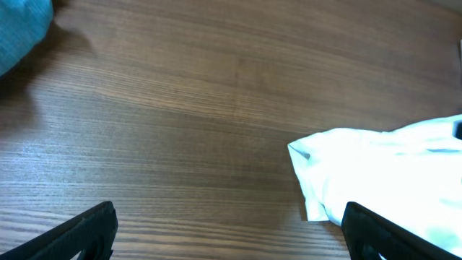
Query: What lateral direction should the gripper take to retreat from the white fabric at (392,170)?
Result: left
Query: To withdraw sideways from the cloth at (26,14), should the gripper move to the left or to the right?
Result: right
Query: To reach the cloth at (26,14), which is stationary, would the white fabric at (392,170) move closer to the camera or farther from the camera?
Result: closer
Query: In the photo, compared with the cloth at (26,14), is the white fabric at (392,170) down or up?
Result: down
